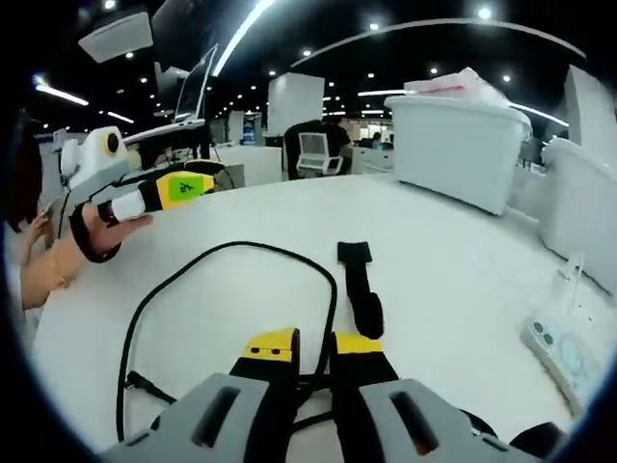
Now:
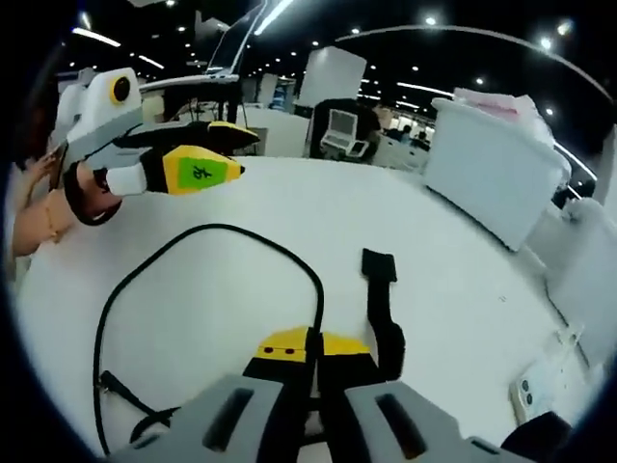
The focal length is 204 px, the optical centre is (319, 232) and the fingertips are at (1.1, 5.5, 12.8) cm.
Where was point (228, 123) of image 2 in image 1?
[201, 160]
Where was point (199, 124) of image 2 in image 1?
[177, 165]
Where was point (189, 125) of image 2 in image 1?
[167, 167]
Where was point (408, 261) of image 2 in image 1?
[386, 245]
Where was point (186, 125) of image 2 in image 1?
[165, 168]
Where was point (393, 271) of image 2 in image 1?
[368, 254]
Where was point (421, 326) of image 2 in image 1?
[410, 297]
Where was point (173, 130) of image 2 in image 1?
[157, 171]
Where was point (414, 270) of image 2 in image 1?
[392, 251]
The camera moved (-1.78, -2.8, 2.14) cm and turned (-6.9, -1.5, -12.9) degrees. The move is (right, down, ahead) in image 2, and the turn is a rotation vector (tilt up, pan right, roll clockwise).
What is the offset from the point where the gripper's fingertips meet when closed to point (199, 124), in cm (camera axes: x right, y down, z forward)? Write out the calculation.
Match in image 1: (177, 165)
Lens distortion: too large to triangulate
Depth ≈ 14.5 cm
Right of the camera ≈ -11.1 cm
Down from the camera ≈ -9.9 cm
Offset = (right, down, depth) − fingertips = (-11.1, -9.9, 14.5) − (1.1, 5.5, 12.8) = (-12.2, -15.4, 1.7) cm
Between the fingers? no
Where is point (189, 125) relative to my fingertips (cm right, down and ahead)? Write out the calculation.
Match in image 1: (167, 167)
Lens distortion: too large to triangulate
Depth ≈ 14.0 cm
Right of the camera ≈ -11.9 cm
Down from the camera ≈ -9.8 cm
Offset = (right, down, depth) − fingertips = (-11.9, -9.8, 14.0) − (1.1, 5.5, 12.8) = (-13.0, -15.3, 1.2) cm
Between the fingers? no
